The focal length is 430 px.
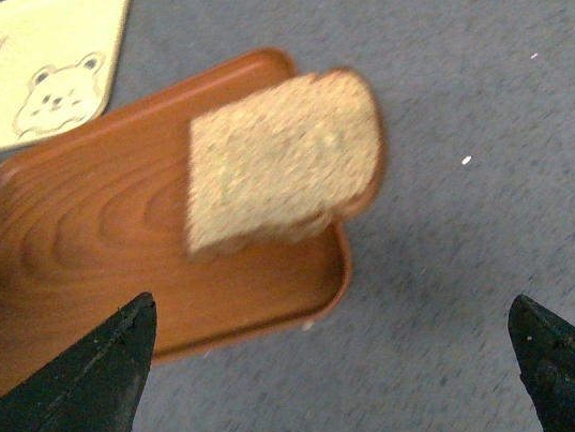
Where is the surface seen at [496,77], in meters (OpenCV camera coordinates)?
(0.140, -0.093, 0.279)

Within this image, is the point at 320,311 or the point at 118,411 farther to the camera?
the point at 320,311

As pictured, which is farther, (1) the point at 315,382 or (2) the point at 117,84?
(2) the point at 117,84

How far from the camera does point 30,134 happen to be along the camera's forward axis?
0.421m

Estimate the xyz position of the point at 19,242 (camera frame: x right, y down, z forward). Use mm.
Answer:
(-229, 23, 368)

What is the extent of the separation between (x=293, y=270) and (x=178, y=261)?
0.290 ft

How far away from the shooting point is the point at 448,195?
260 millimetres

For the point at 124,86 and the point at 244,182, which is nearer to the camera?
the point at 244,182

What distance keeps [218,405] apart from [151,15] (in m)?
0.379

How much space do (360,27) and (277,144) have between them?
5.20 inches

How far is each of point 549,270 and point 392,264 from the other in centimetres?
8.4

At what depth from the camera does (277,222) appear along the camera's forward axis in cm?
26.3

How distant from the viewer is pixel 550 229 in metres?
0.233

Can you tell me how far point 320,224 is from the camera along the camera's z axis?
256mm

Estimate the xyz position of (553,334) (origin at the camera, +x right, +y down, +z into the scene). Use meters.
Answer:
(0.053, 0.024, 0.083)

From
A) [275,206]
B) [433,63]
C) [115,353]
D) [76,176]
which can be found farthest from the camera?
[76,176]

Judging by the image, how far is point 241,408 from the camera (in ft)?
0.839

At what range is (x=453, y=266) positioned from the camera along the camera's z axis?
0.243 metres

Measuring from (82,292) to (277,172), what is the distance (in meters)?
0.179

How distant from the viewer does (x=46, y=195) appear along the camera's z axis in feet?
1.246

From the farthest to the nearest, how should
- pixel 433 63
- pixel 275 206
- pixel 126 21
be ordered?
pixel 126 21, pixel 433 63, pixel 275 206

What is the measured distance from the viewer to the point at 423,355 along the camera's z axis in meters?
0.232

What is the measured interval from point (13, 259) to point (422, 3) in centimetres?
39.3
